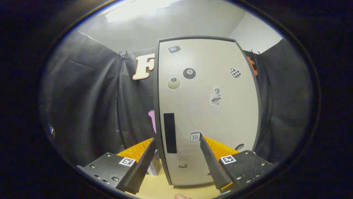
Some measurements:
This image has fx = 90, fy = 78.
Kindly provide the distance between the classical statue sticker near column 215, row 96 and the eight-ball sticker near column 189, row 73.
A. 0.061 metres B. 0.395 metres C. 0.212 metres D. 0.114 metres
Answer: D
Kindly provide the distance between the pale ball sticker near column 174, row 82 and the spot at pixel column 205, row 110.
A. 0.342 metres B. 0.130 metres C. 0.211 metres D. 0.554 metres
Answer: B
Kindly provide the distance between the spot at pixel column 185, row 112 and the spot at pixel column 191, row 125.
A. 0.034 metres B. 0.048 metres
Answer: B
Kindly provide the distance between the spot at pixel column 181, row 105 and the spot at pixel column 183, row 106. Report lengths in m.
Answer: 0.009 metres
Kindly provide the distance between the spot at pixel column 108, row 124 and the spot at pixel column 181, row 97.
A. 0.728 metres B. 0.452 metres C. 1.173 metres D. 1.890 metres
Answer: A
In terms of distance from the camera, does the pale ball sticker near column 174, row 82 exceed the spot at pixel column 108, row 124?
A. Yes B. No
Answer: B
